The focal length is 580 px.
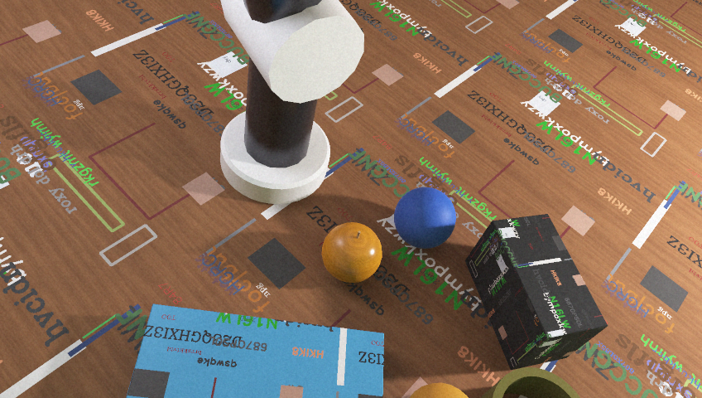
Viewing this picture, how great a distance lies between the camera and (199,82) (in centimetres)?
72.7

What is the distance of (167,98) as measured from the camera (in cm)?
70.1

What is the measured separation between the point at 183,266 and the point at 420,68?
44.9 cm

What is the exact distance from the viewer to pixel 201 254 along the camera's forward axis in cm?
58.4

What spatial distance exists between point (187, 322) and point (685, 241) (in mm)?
607

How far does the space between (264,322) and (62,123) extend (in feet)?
1.117

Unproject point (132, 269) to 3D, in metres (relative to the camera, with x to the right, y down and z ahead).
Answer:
(-0.213, 0.069, 0.561)

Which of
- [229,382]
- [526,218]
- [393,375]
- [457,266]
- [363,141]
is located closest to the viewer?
[229,382]

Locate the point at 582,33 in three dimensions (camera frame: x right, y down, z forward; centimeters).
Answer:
(38.7, -27.6, 96.2)

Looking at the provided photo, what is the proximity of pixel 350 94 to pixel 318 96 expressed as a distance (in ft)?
0.780

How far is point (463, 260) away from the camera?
641mm

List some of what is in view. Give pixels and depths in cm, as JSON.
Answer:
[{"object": "ball", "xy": [425, 217], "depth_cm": 59.1}, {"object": "box", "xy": [532, 291], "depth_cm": 53.6}]

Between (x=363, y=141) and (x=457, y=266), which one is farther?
(x=363, y=141)

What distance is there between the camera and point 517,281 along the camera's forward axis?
0.545 m

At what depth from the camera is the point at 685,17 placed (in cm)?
105.9

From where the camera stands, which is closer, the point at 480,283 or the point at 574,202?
the point at 480,283

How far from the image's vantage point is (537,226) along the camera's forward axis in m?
0.584

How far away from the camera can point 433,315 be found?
1.947 ft
